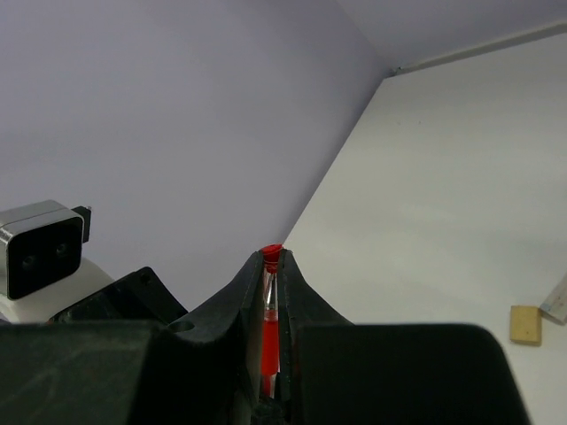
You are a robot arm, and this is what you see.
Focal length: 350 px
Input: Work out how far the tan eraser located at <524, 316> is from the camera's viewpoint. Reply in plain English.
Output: The tan eraser located at <524, 316> is at a depth of 31.4 centimetres.
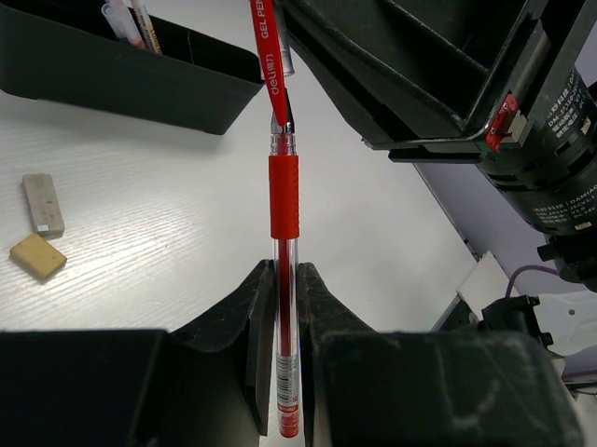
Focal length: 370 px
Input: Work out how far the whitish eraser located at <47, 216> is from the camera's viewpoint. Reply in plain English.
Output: The whitish eraser located at <47, 216> is at a depth of 29.5 centimetres.
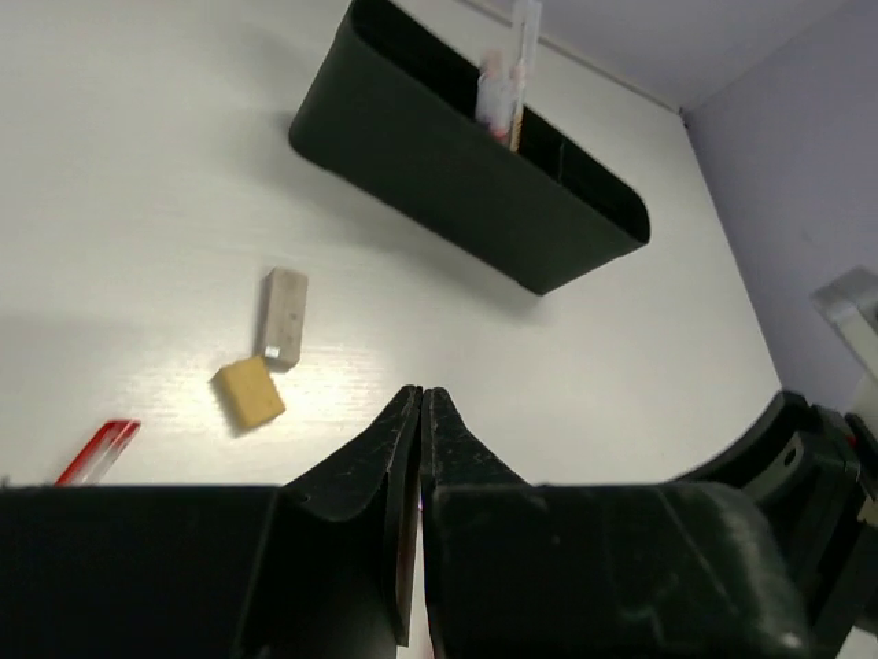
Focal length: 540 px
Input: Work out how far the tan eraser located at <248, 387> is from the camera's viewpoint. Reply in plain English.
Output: The tan eraser located at <248, 387> is at a depth of 26.2 centimetres.
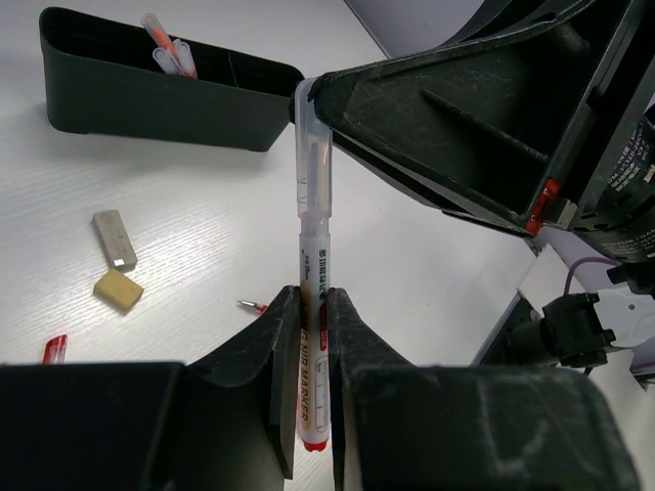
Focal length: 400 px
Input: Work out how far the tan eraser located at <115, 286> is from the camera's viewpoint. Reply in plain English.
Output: The tan eraser located at <115, 286> is at a depth of 32.9 centimetres.
